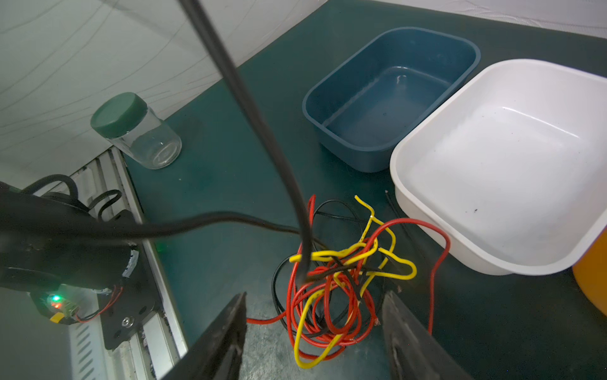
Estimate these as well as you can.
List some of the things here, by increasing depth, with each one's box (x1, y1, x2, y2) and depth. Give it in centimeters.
- red wire: [247, 195, 451, 360]; 20.9 cm
- white plastic bin: [390, 60, 607, 275]; 26.6 cm
- glass jar: [90, 92, 182, 169]; 33.5 cm
- blue plastic bin: [303, 27, 481, 172]; 37.4 cm

